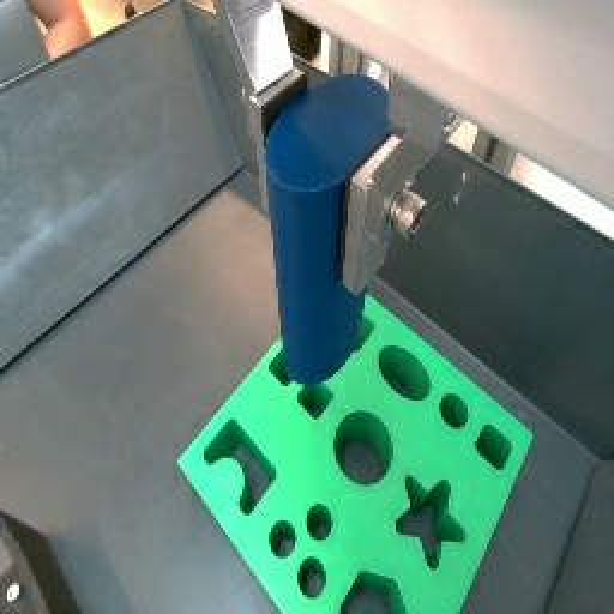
Which one is farther, camera-wise: point (492, 241) or point (478, 516)?
(a) point (492, 241)
(b) point (478, 516)
a
Is point (437, 497) set back farther from the camera than point (593, 58)?
(a) Yes
(b) No
a
Less than 80 centimetres between the lens and point (557, 492)?
(a) No
(b) Yes
b
What's the straight distance from point (593, 58) over to point (437, 497)?
(a) 152.2 centimetres
(b) 71.7 centimetres
(c) 15.9 centimetres
(d) 33.8 centimetres
d
How far back from the lens is point (358, 411)?
(a) 120.1 centimetres
(b) 65.5 centimetres
(c) 35.7 centimetres
c
